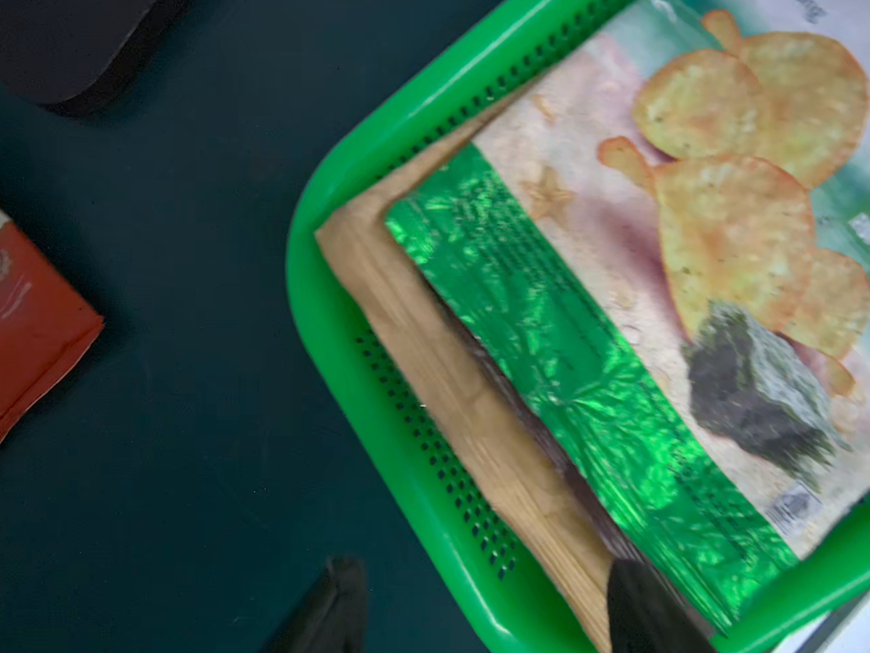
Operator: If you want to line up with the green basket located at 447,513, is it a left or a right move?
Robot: Left
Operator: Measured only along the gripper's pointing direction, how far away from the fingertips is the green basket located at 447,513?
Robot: 79 mm
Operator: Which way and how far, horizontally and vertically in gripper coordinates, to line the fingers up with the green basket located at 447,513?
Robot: Left: 17 mm; down: 66 mm
